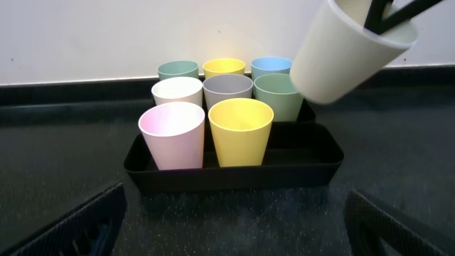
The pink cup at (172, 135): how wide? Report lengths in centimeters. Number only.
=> 6.7
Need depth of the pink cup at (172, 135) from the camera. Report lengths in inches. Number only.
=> 9.3
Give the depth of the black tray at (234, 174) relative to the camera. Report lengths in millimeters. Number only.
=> 262
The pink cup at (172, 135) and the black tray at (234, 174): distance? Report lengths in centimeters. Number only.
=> 8.4
